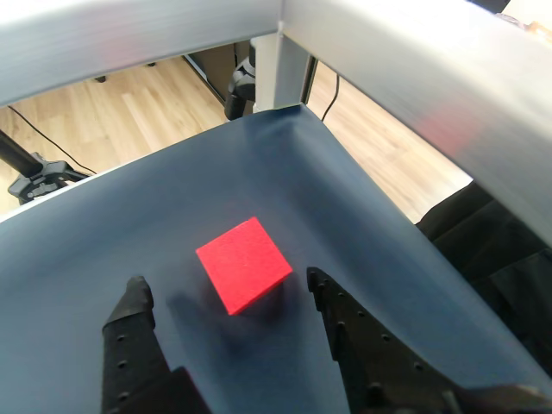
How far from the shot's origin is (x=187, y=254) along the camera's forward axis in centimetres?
15.2

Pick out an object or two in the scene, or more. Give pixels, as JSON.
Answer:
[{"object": "red cube", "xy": [243, 263]}]
